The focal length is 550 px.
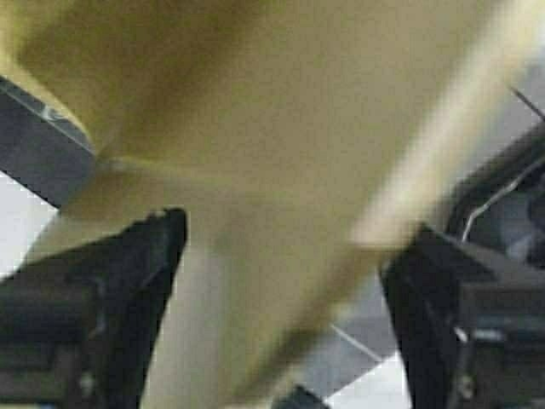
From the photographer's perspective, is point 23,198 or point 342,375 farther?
point 342,375

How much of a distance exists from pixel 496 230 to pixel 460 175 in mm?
136

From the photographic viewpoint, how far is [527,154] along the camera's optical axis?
0.865 m

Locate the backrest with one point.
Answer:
(255, 102)

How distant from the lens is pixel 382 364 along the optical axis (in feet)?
3.853

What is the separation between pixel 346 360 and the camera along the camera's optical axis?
3.867 ft

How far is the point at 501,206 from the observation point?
0.923 m

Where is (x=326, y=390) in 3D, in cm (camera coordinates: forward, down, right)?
(124.8, 45.2, 7.1)

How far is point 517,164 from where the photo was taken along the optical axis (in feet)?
2.876

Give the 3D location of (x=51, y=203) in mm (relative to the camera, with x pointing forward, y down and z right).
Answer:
(904, 20, -399)

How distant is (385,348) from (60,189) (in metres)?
0.704

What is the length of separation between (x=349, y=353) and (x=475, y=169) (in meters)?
0.501

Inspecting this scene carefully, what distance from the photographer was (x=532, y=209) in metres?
0.914

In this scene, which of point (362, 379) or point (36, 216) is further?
point (362, 379)

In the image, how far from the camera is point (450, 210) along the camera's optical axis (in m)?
0.942

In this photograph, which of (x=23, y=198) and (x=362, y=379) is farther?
(x=362, y=379)

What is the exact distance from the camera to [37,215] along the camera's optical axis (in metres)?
0.869

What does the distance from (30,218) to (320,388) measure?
2.397ft
